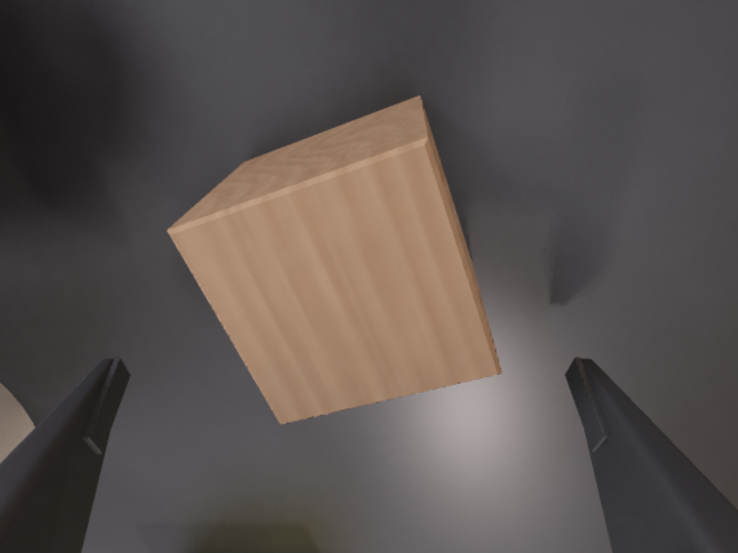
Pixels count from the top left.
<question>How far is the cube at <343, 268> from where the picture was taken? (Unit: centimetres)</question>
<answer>Close to 7.9 cm.</answer>
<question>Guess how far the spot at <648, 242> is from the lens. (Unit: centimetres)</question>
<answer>Around 12.0 cm.</answer>
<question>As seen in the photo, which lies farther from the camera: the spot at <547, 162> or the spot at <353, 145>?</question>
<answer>My answer is the spot at <547, 162>.</answer>
